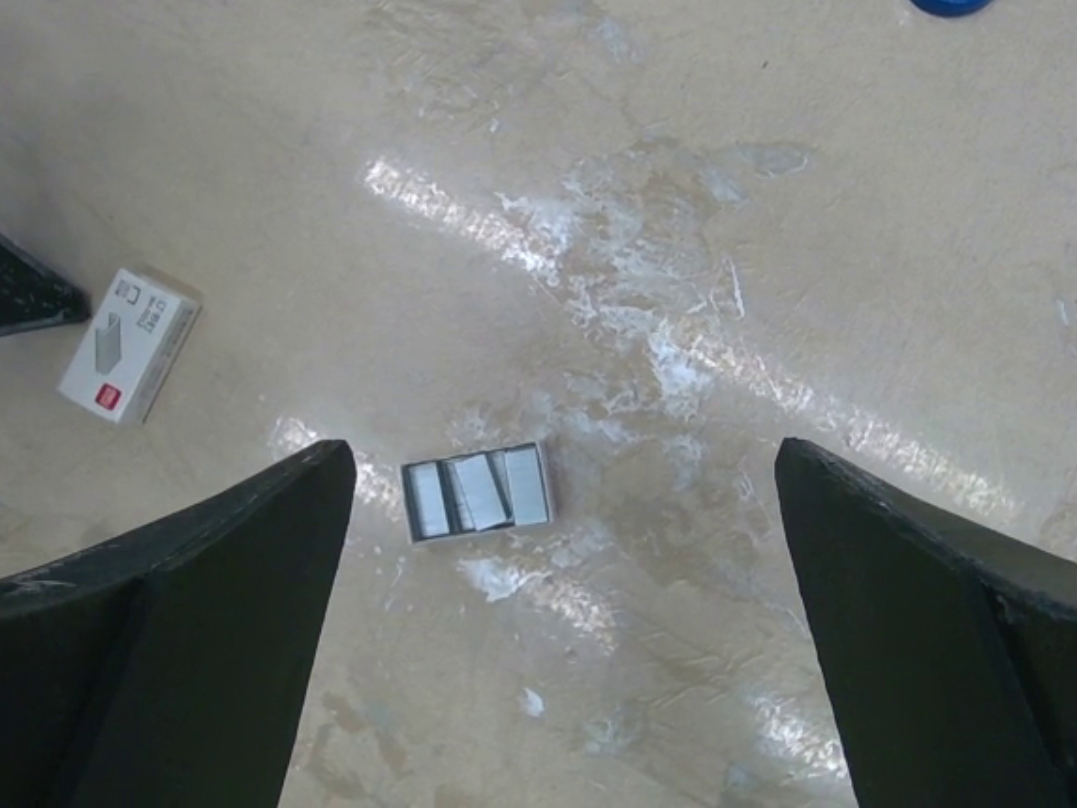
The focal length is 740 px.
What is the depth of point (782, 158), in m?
0.276
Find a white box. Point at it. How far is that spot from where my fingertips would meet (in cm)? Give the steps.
Where the fingertips would meet: at (562, 457), depth ≈ 14.9 cm
White box: at (143, 320), depth ≈ 28.3 cm
Forward = object depth - fingertip depth = 28.3 - 14.9 = 13.4 cm
Right of the fingertips ≈ -16.3 cm
Down from the fingertips ≈ -3.6 cm
Distance = sqrt(forward^2 + right^2 + down^2) = sqrt(13.4^2 + (-16.3)^2 + (-3.6)^2) = 21.4 cm
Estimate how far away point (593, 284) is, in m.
0.280
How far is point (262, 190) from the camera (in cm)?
29.9
